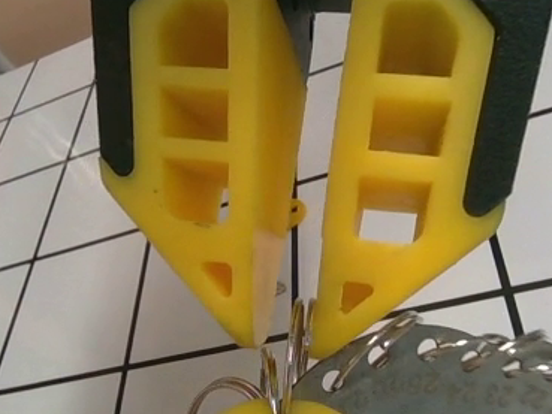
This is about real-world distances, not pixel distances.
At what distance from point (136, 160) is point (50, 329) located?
1.006 feet

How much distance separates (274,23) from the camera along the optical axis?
0.319 ft

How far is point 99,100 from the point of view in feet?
0.305

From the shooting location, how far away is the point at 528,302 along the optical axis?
24.9 cm

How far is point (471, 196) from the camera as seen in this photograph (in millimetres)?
85

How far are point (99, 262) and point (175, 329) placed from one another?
0.303ft

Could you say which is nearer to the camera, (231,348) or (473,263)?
(473,263)

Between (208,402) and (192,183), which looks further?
(208,402)

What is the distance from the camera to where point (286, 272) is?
1.029 ft

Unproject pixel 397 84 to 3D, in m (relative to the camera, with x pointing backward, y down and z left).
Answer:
(-0.083, -0.017, -0.017)

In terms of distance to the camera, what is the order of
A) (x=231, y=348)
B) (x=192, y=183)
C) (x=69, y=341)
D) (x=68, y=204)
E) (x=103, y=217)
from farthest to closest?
1. (x=68, y=204)
2. (x=103, y=217)
3. (x=69, y=341)
4. (x=231, y=348)
5. (x=192, y=183)

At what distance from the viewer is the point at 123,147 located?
9.4 cm

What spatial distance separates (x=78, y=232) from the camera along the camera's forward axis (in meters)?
0.414

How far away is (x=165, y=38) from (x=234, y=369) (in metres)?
0.225

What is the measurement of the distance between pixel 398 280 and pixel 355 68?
0.032m

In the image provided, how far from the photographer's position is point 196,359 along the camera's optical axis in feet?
0.994

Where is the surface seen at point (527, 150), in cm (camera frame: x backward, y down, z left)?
(-29.8, -2.9, -12.6)
